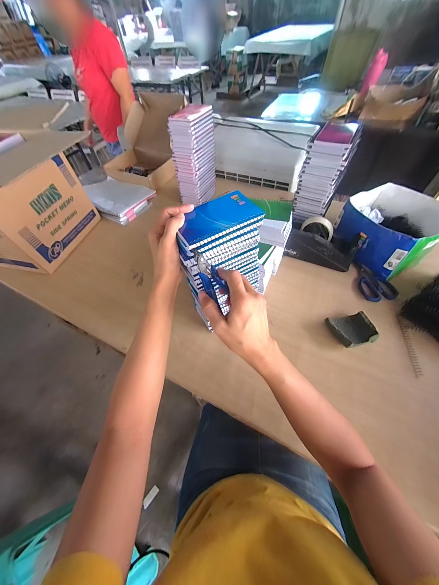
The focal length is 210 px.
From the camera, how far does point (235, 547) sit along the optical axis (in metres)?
0.21

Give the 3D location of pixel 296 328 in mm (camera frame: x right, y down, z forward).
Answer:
(192, 88, 522)

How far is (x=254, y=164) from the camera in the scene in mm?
910

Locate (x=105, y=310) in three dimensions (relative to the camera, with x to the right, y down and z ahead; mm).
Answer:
(-324, 50, 600)

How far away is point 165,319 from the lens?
12.91 inches

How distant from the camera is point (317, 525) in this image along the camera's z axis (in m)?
0.24

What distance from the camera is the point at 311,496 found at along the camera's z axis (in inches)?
17.78

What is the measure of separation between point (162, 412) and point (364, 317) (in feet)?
3.86

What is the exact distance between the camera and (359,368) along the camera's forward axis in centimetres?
46.1

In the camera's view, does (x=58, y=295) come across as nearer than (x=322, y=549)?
No

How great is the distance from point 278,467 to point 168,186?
3.675 feet

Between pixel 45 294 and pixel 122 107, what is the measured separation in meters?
1.53

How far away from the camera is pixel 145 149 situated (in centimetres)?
115.3

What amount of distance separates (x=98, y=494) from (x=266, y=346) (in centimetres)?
24.3

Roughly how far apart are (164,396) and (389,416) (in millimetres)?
1126

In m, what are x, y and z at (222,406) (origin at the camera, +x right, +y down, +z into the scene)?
(0.007, 0.241, 0.444)

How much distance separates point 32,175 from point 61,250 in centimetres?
22.4

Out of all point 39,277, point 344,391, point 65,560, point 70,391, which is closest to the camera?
point 65,560

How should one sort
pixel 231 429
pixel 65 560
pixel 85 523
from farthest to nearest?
1. pixel 231 429
2. pixel 85 523
3. pixel 65 560

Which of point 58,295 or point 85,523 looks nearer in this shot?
point 85,523

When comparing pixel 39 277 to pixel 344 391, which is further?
pixel 39 277

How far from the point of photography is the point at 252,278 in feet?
1.44

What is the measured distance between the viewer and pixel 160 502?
3.414 ft
